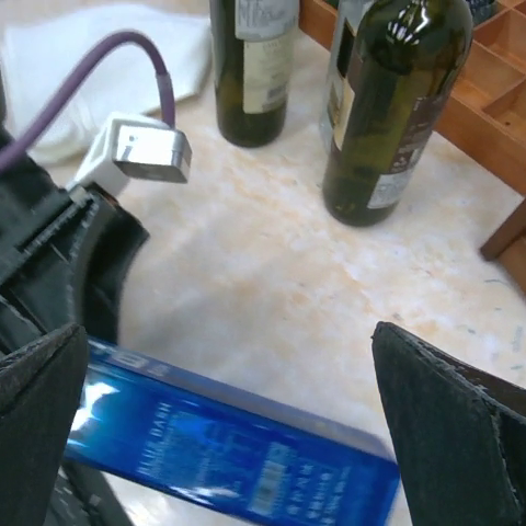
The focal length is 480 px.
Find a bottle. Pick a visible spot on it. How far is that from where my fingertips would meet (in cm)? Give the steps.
Where the fingertips would meet: pixel (230, 331), depth ≈ 14.9 cm
Bottle: pixel (412, 41), depth ≈ 28.8 cm
Ahead = object depth - fingertip depth = 28.8 - 14.9 = 13.9 cm
Right of the fingertips ≈ 10.7 cm
Down from the fingertips ≈ -15.8 cm
Total distance = sqrt(ahead^2 + right^2 + down^2) = sqrt(13.9^2 + 10.7^2 + (-15.8)^2) = 23.6 cm
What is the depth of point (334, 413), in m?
0.371
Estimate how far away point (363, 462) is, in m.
0.259
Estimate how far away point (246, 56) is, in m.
0.400
